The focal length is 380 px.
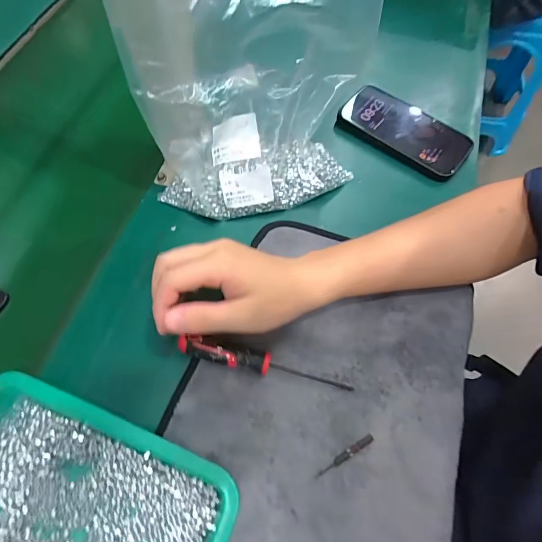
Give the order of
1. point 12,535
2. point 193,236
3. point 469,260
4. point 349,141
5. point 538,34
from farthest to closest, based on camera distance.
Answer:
point 538,34, point 349,141, point 193,236, point 469,260, point 12,535

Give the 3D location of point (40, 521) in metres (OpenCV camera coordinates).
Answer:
(-0.167, 0.182, 0.269)

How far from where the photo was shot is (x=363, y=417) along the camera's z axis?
0.317 m

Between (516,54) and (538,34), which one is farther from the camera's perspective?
(516,54)

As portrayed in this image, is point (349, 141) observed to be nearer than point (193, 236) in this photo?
No

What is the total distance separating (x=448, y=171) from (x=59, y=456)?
1.533ft

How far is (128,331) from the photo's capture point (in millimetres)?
318

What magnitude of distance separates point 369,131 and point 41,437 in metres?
0.446

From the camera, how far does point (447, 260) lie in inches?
13.40

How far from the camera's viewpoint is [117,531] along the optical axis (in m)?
0.269

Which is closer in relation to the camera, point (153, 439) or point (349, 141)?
point (153, 439)

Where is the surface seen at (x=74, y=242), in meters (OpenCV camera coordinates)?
(-0.209, -0.030, 0.392)

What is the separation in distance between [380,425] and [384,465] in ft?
0.095

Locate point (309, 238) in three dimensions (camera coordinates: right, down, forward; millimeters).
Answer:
(38, -33, 388)

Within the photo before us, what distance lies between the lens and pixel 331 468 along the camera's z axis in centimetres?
29.9

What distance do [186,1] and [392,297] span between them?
0.298m

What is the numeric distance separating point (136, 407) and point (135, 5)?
31.3cm

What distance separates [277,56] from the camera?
0.319 m

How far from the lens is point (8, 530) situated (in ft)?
0.869

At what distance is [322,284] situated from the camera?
12.13 inches

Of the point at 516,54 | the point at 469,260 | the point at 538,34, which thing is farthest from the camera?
the point at 516,54

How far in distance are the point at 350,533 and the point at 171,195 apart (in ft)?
1.107

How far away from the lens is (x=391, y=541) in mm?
281
